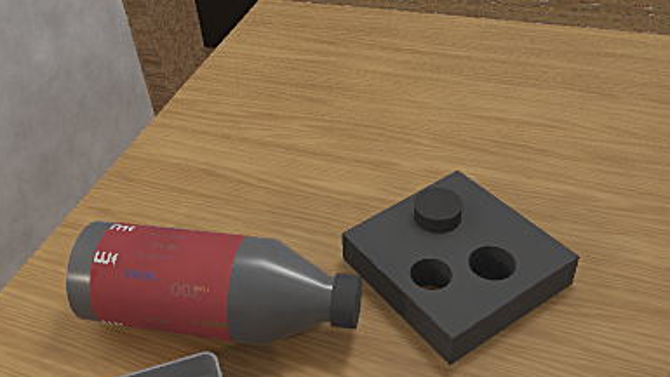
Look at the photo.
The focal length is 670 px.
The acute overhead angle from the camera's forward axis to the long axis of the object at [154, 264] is 77°.
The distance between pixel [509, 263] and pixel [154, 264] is 21 cm.
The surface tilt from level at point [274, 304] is 58°.
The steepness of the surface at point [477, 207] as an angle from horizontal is 0°.
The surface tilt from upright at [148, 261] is 68°.
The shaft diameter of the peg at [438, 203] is 3 cm.
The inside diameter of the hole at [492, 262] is 3 cm.
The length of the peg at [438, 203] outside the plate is 1 cm.
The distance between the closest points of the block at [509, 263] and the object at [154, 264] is 2 cm.
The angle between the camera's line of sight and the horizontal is 42°.
